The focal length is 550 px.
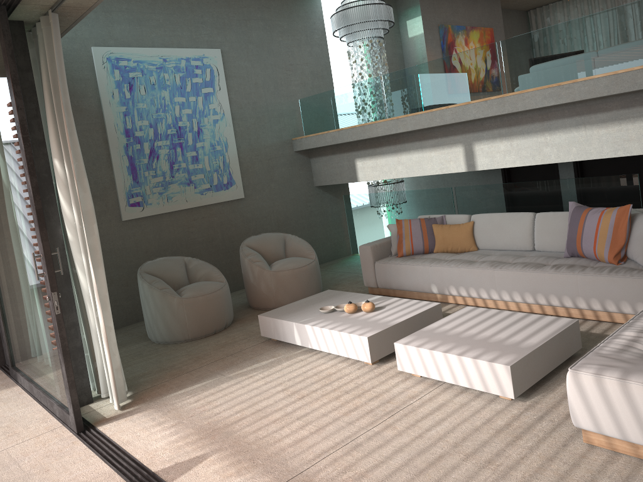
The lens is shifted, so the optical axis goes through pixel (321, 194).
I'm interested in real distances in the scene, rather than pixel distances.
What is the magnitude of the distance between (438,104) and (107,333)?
4.33 m

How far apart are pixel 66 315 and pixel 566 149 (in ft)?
15.7

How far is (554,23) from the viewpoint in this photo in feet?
41.3

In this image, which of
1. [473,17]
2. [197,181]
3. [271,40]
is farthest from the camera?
[473,17]

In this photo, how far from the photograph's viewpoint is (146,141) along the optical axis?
6789mm

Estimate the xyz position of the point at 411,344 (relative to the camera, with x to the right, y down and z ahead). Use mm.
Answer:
(620, 1031, 3819)

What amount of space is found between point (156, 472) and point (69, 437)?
1.05m

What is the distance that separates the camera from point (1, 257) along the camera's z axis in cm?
484

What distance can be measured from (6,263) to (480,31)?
30.0ft

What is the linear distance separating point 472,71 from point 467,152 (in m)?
0.93

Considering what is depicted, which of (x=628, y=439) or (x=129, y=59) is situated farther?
(x=129, y=59)

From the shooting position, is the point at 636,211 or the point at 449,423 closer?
the point at 449,423

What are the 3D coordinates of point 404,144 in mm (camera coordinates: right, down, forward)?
(1061, -635, 7077)

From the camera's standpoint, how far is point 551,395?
10.9ft

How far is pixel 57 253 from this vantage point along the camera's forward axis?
3.79 metres

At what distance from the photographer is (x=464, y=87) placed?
6194 mm

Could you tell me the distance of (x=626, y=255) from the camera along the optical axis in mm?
4539

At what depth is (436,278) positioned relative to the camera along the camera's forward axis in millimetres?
5475

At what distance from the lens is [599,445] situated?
8.84ft

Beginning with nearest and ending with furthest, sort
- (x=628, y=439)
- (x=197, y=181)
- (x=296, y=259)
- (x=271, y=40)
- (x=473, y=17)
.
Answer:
(x=628, y=439), (x=296, y=259), (x=197, y=181), (x=271, y=40), (x=473, y=17)

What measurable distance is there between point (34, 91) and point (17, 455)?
2.54 metres

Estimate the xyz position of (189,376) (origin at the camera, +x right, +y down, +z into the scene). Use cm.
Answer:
(-109, 150, 457)

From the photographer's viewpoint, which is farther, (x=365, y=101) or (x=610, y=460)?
(x=365, y=101)
